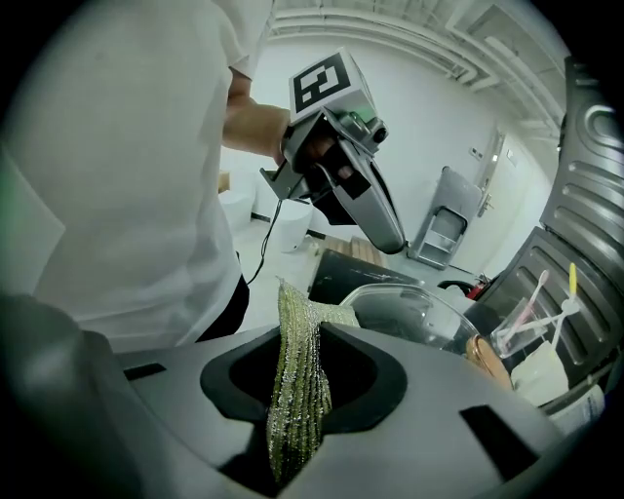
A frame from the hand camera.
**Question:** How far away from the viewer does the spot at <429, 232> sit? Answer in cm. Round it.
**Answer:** About 140 centimetres from the camera.

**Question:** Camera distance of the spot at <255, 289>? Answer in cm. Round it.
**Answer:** Maybe 121 centimetres.

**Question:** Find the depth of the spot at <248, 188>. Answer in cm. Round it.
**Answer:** I'd estimate 182 centimetres.

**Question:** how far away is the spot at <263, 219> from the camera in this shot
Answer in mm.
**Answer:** That's 2088 millimetres.

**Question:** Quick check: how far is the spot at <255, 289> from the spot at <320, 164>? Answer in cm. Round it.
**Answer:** The distance is about 126 centimetres.

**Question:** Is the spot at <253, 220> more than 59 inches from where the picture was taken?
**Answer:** Yes

